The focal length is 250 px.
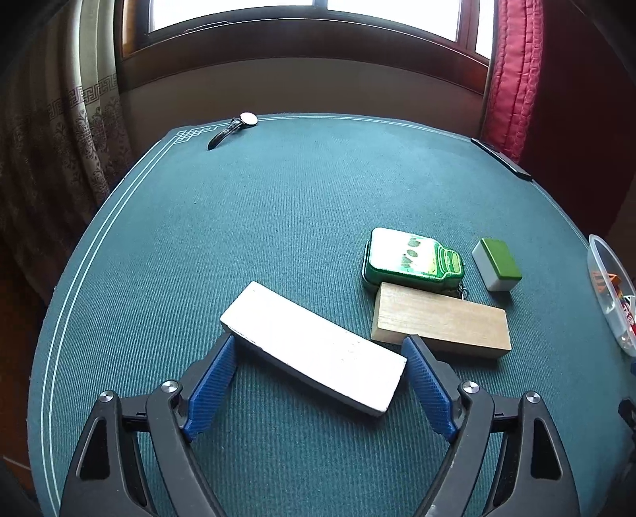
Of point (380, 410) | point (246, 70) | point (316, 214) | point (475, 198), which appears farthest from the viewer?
point (246, 70)

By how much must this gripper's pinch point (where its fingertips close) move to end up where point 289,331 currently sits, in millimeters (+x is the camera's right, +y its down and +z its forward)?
(-13, -7, -21)

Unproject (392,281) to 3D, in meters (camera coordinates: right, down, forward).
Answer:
(0.042, 0.006, 0.137)

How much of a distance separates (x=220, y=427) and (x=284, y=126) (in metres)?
0.394

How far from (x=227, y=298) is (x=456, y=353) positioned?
0.465 feet

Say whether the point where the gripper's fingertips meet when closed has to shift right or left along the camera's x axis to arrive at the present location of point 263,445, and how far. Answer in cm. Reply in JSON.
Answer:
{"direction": "left", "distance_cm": 2.5}

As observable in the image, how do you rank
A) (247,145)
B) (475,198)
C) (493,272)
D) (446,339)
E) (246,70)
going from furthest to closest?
(246,70) > (247,145) > (475,198) > (493,272) > (446,339)

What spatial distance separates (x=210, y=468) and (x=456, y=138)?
2.049 ft

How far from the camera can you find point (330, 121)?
0.366 metres

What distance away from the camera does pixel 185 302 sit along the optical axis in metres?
0.137

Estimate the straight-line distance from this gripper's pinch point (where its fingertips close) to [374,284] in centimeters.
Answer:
4.4

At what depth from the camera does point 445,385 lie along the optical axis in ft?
0.240

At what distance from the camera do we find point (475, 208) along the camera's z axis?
0.748ft

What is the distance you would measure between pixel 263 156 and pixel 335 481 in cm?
30.4

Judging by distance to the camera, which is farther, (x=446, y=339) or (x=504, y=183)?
(x=504, y=183)

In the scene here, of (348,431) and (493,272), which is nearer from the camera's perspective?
(348,431)

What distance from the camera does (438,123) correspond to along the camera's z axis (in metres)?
0.567

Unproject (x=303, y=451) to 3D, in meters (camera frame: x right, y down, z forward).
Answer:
(-0.007, 0.083, 0.091)

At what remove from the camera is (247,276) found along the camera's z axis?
0.152 metres

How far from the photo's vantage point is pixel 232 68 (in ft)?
1.368

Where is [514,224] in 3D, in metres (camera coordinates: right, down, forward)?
(0.234, -0.055, 0.222)

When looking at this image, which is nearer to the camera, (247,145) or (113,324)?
(113,324)

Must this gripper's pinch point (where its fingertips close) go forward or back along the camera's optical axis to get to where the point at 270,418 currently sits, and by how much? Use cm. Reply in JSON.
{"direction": "back", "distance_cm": 3.0}

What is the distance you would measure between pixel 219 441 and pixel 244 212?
16.8 centimetres

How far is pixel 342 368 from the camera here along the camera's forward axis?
0.101 metres

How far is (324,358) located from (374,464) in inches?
2.38

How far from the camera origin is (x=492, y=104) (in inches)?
16.86
